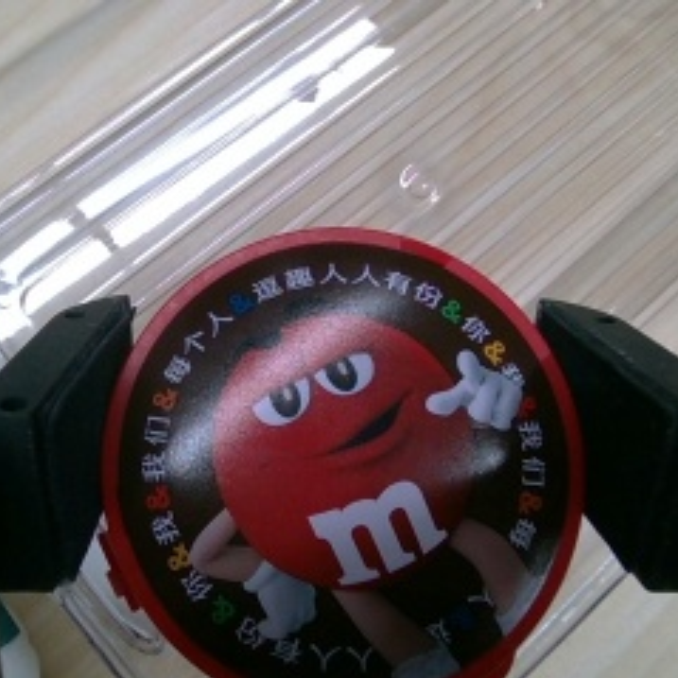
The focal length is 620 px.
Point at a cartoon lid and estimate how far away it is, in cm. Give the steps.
Position in the image: (344, 480)
Opposite edges: (106, 452), (580, 452)
Size in pixels = 580 - 106 = 474 px
True size: about 5.6 cm
Distance = focal length * true size / size in pixels = 620 * 5.6 / 474 = 7.3 cm
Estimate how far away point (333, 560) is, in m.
0.069
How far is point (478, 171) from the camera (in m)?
0.194
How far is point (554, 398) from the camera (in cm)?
7.4
